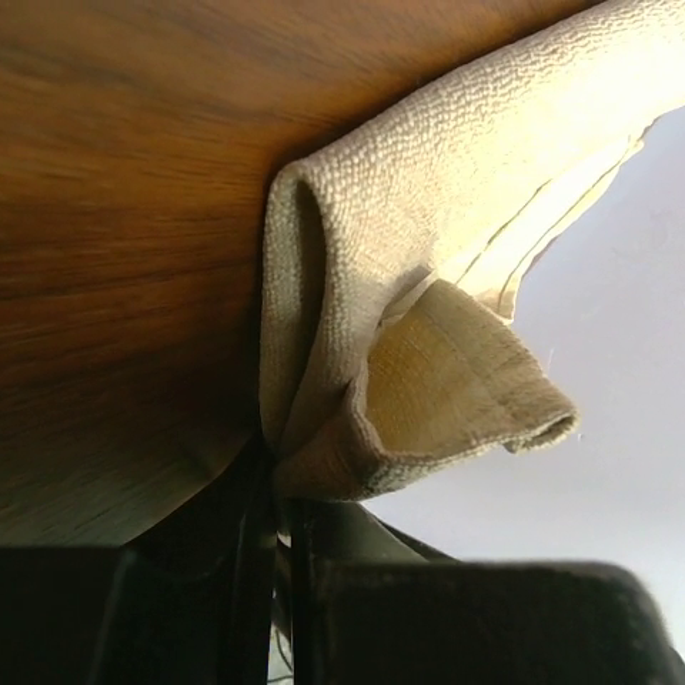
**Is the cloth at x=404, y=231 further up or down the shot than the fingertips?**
up

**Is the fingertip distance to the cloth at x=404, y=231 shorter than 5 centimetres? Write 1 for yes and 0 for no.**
0

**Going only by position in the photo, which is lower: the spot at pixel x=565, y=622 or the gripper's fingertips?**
the spot at pixel x=565, y=622

